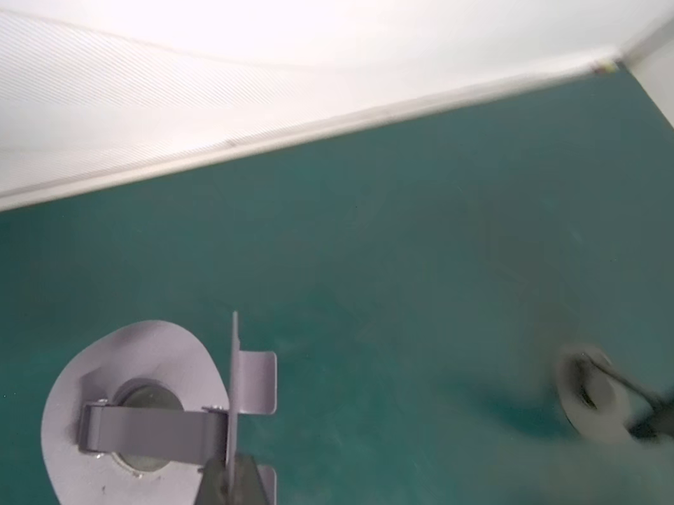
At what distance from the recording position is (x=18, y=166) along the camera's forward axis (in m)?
0.249

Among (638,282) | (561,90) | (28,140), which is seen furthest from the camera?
(561,90)

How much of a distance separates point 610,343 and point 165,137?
0.475m

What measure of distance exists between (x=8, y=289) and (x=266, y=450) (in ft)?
0.706

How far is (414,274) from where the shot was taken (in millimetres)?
429

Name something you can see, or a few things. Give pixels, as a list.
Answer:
- empty phone stand [126, 436]

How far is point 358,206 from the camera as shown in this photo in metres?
0.426

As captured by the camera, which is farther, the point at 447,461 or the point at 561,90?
the point at 561,90

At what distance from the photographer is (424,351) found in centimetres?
40.4

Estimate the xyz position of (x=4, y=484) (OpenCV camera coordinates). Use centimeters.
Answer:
(-20.3, 13.5, 22.3)

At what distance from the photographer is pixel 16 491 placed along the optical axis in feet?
0.740

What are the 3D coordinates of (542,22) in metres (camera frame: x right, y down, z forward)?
(0.197, -0.217, 0.494)

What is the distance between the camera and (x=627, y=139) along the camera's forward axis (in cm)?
67.4

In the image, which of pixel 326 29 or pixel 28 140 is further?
pixel 326 29

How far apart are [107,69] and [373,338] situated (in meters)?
0.282

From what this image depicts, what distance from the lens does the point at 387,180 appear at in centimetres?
45.3

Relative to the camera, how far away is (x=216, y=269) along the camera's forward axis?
336 millimetres

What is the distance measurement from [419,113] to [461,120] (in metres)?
0.057
